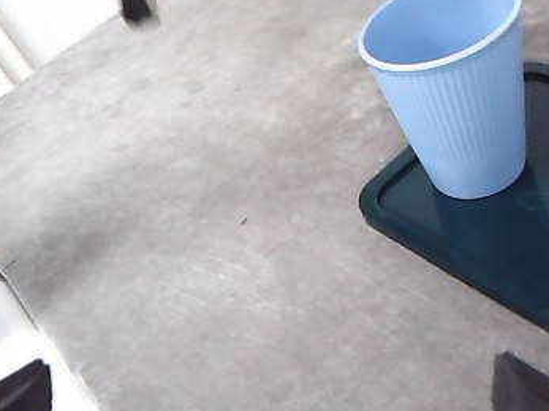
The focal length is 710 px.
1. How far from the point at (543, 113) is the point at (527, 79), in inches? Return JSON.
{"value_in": 1.5}
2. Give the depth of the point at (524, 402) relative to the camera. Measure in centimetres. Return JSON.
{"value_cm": 10.7}
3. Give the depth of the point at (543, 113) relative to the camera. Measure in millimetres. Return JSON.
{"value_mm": 441}
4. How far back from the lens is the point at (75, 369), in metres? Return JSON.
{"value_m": 0.452}
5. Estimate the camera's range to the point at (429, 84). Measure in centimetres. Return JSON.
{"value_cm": 35.0}
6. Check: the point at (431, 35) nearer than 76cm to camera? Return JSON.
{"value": true}
